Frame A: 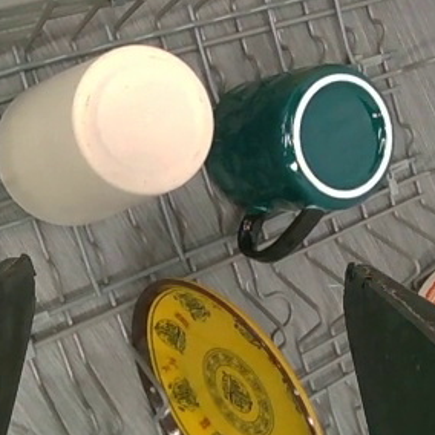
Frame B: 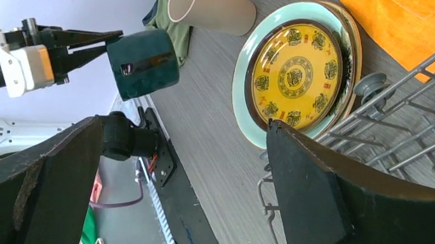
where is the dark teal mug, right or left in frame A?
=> Right.
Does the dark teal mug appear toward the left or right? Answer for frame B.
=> Left.
